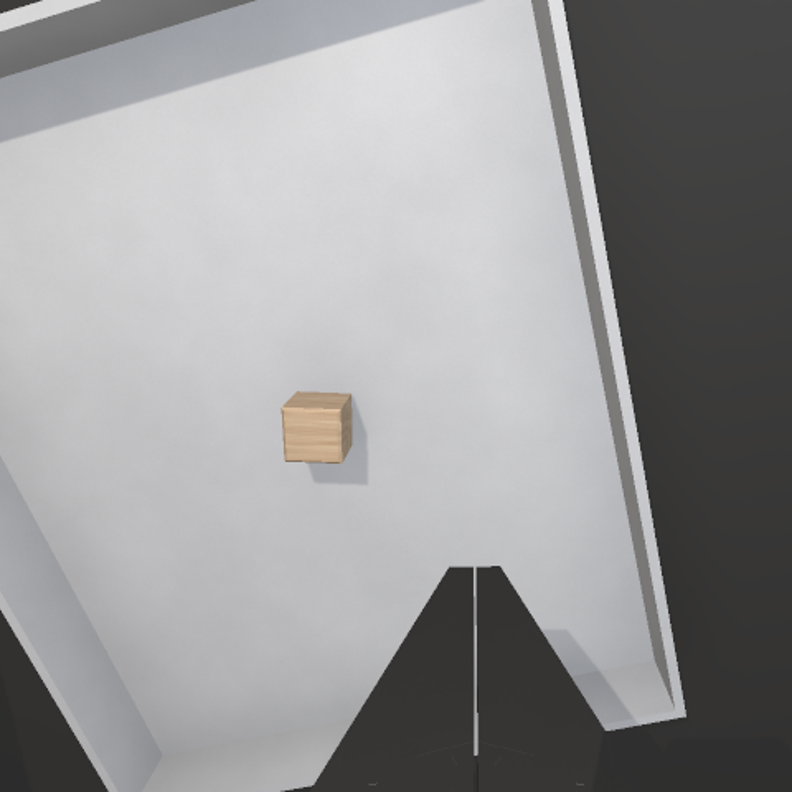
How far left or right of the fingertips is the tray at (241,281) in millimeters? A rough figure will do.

90 left

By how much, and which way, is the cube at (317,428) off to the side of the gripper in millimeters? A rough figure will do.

59 left

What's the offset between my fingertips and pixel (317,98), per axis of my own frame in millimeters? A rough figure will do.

55 left, then 132 up, then 90 forward

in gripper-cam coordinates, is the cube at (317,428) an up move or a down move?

up

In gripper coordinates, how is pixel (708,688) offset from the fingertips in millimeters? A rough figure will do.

116 right, then 130 down, then 87 forward

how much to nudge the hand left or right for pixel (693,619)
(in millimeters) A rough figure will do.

104 right

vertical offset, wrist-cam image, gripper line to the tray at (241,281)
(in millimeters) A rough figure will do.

69 up

